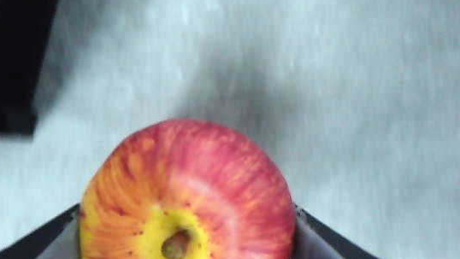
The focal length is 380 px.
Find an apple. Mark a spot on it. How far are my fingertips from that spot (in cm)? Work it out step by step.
Where the fingertips would meet: at (192, 214), depth ~ 13.4 cm
Apple: at (187, 209), depth ~ 10.5 cm
Ahead = object depth - fingertip depth = 10.5 - 13.4 = -2.9 cm
Right of the fingertips ~ -0.1 cm
Down from the fingertips ~ -0.7 cm
Total distance = sqrt(ahead**2 + right**2 + down**2) = sqrt((-2.9)**2 + (-0.1)**2 + (-0.7)**2) = 3.0 cm
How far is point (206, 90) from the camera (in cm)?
17.4
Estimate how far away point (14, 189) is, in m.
0.188
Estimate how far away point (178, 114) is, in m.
0.176
